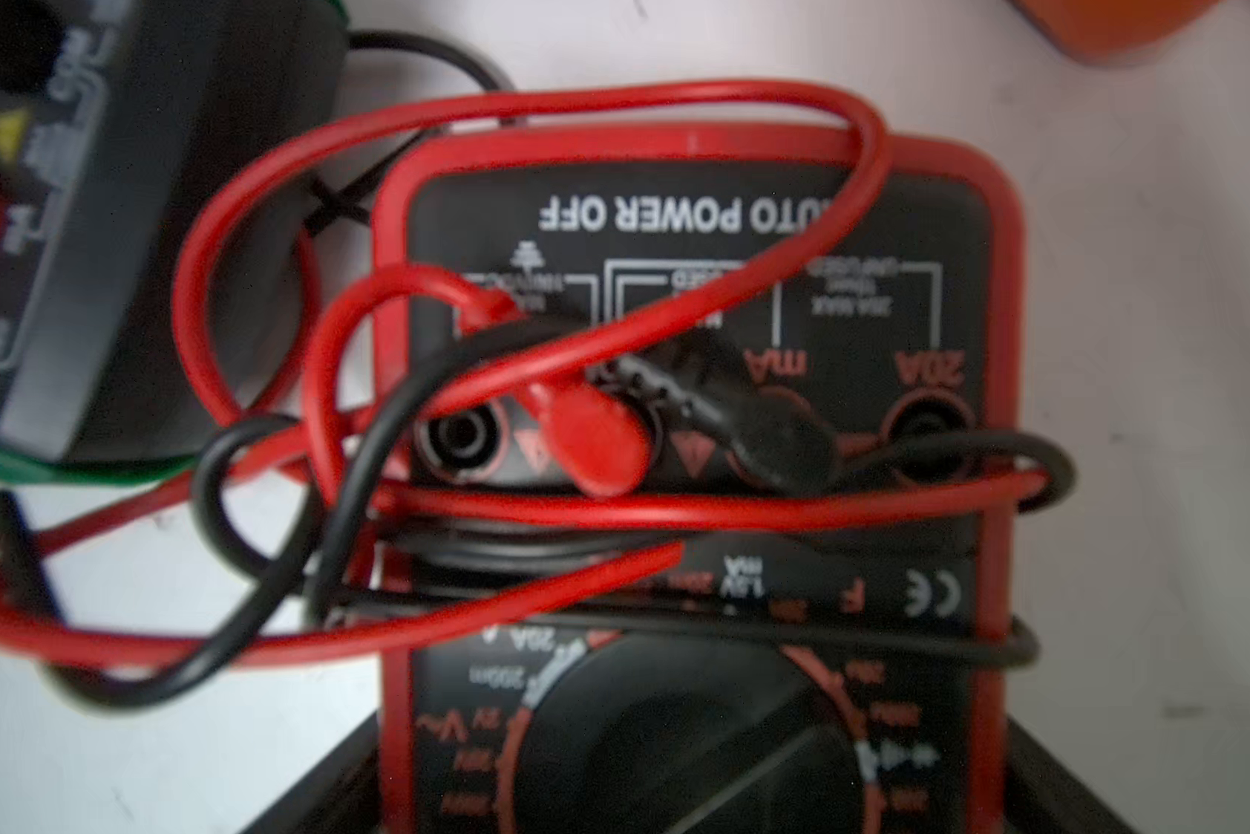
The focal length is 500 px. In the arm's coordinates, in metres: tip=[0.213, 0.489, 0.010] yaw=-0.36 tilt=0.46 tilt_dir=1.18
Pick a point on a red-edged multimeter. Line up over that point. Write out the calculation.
Red-edged multimeter: at (510, 751)
Where the gripper would land: (687, 695)
Offset right in the image ≈ -0.021 m
Offset up in the image ≈ 0.013 m (measured parallel to the ground, though from here the point appears below the landing spot)
Image right, in the arm's axes = (cos(yaw), sin(yaw)) = (cos(-0.36), sin(-0.36)) = (0.936, -0.352)
Image up, in the arm's axes = (-sin(yaw), cos(yaw)) = (0.352, 0.936)
Move = offset right × image right + offset up × image up = -0.021 × (0.936, -0.352) + 0.013 × (0.352, 0.936) = (-0.015, 0.020) m
New position = tip + move = (0.213, 0.489) + (-0.015, 0.020) = (0.198, 0.509) m
Length of the move = √((-0.015)² + 0.020²) = 0.025 m
Already lined up (within 0.02 m)? 0.025 ≥ 0.02, so no
